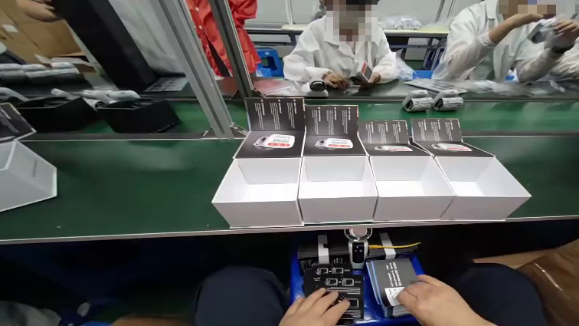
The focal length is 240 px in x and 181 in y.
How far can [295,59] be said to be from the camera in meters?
1.24

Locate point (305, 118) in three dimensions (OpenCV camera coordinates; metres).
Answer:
(0.040, -0.125, 0.550)

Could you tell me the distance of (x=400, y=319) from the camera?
366 mm

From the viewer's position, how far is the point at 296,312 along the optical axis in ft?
1.02

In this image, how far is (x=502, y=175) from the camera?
12.94 inches

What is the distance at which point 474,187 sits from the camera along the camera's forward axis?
31.1 cm

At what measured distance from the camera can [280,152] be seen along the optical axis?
0.46 meters

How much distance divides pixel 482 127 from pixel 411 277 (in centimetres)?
151.6

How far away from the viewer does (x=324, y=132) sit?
0.54 metres

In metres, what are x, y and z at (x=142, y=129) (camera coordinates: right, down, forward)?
(-0.379, -0.109, 0.776)

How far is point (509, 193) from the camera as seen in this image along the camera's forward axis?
291mm

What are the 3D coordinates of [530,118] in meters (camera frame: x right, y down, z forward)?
(1.570, -0.401, 1.330)

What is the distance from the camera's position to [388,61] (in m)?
1.15
